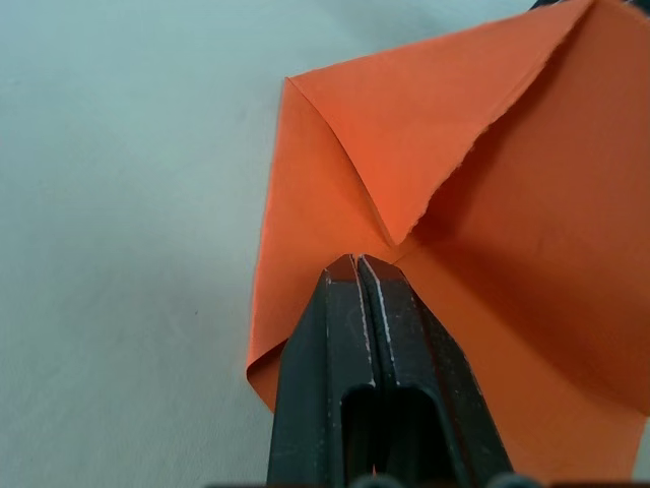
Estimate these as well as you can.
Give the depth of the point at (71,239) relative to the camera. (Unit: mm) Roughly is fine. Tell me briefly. Roughly 94 mm.
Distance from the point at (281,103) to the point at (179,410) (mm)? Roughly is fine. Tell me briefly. Roughly 97 mm in a straight line.
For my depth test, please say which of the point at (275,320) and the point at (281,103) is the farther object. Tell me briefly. The point at (281,103) is the farther one.
